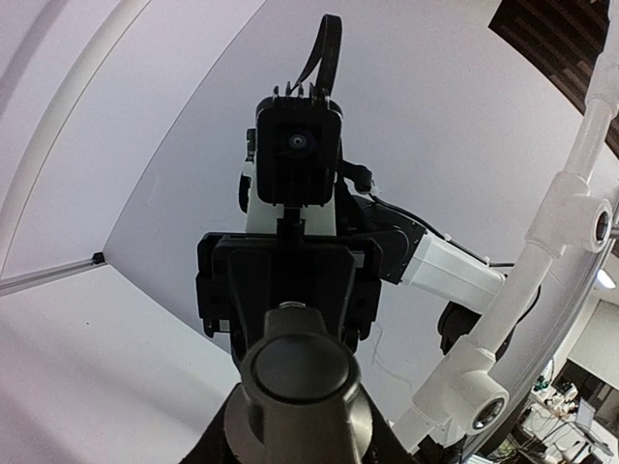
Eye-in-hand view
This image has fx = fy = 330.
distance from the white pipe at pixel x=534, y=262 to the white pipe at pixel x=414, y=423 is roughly 14.1 centimeters
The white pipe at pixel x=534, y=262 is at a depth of 19.1 centimeters.
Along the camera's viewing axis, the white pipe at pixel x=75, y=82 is 22.8 centimeters out.
